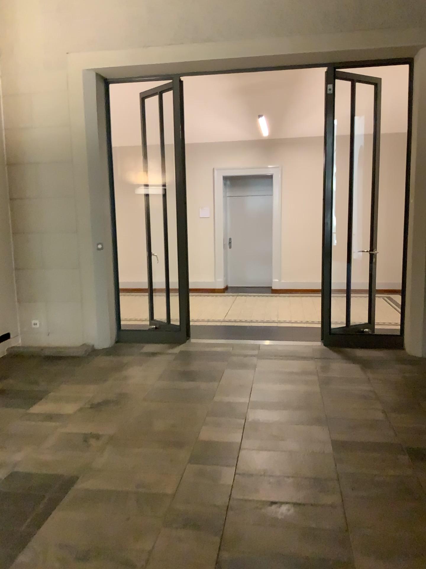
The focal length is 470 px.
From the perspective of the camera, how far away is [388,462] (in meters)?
2.87

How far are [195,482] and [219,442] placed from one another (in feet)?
1.62

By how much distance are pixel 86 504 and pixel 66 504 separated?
0.36ft

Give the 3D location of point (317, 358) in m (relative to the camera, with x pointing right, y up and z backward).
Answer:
(1.10, -0.83, -4.94)

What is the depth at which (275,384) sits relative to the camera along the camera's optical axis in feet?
13.8

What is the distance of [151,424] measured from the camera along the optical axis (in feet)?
11.4

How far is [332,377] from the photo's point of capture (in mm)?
4340

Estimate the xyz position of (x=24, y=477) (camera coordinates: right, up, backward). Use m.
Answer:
(-1.12, -1.19, -2.82)

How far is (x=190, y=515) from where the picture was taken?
95.5 inches

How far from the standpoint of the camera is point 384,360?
15.7 ft

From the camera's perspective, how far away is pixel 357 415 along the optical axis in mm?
3531

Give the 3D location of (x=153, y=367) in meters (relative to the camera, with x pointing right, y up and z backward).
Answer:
(-0.60, -0.89, -4.78)

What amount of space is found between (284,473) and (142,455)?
91cm

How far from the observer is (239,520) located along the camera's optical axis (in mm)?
2381

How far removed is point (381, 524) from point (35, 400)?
288cm

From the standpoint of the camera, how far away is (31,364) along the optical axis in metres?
4.90

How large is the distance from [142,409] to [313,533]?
1831mm
